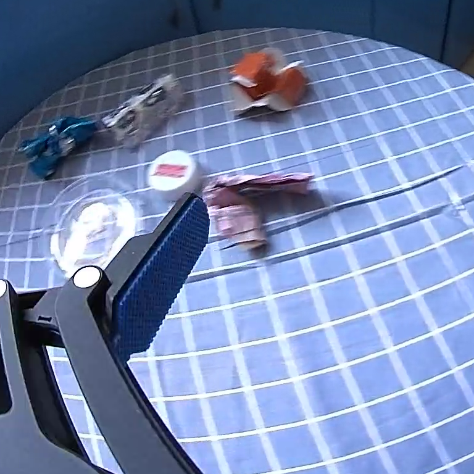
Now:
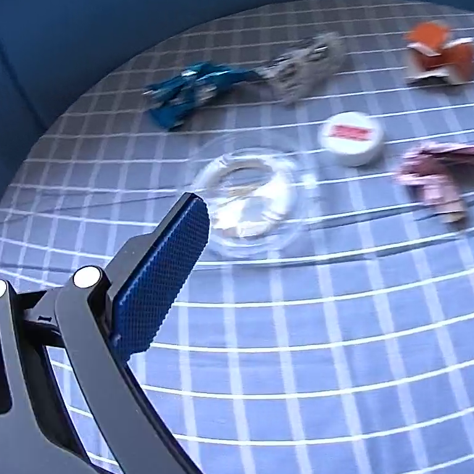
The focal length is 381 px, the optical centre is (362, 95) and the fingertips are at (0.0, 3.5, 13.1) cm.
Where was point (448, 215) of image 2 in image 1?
[244, 244]
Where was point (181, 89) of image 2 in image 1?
[47, 143]
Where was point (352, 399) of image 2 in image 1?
[164, 407]
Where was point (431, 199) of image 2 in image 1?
[223, 230]
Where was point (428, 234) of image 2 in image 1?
[230, 262]
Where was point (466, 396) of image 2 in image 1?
[260, 416]
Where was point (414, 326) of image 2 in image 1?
[214, 347]
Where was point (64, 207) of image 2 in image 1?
out of view
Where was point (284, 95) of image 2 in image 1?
[127, 140]
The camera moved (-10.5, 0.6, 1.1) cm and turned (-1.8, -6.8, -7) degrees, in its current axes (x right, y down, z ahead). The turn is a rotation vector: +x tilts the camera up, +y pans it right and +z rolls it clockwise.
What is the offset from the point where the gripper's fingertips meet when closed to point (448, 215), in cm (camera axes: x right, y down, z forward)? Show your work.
Match in image 1: (244, 244)
Lens distortion: too large to triangulate
Estimated depth ~ 20.8 cm
Right of the camera ~ 4.9 cm
Down from the camera ~ 6.9 cm
Offset = (right, down, depth) - fingertips = (4.9, 6.9, 20.8) - (0.0, 3.5, 13.1) = (4.9, 3.4, 7.7) cm
Is that point where the fingertips would close? no
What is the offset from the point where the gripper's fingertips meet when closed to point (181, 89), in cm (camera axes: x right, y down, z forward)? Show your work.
Match in image 1: (47, 143)
Lens distortion: too large to triangulate
Estimated depth ~ 25.6 cm
Right of the camera ~ -13.3 cm
Down from the camera ~ -0.5 cm
Offset = (right, down, depth) - fingertips = (-13.3, -0.5, 25.6) - (0.0, 3.5, 13.1) = (-13.3, -4.0, 12.5) cm
Is that point where the fingertips would close? no
